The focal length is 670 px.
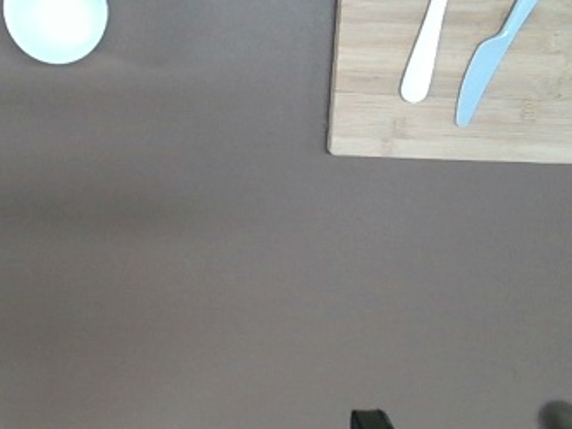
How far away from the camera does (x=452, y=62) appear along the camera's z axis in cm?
57.2

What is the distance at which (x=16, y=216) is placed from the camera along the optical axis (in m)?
0.581

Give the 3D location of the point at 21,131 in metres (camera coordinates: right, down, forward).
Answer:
(-0.232, -0.072, 0.560)

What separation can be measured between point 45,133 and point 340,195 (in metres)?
0.267

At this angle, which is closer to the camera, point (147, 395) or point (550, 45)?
point (550, 45)

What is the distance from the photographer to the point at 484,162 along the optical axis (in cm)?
61.3

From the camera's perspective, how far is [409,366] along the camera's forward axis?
0.665 m

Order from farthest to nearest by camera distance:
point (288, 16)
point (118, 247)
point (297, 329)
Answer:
point (297, 329) > point (118, 247) > point (288, 16)

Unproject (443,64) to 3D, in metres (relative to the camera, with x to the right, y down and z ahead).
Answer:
(0.130, -0.126, 0.571)

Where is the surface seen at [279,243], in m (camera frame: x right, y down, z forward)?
(-0.007, 0.026, 0.615)

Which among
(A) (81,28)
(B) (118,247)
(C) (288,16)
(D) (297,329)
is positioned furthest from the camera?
(D) (297,329)

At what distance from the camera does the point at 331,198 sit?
608 mm

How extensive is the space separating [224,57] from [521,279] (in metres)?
0.341

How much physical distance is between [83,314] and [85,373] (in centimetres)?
6.2

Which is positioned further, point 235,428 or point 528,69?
point 235,428

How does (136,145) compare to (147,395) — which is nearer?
(136,145)

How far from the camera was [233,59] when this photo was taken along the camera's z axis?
0.563m

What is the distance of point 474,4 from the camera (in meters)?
0.559

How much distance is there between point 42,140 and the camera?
1.851 ft

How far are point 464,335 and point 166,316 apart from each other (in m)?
0.281

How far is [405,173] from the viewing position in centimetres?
60.8

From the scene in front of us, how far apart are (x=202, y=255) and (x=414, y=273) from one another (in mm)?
196

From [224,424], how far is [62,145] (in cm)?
31.5
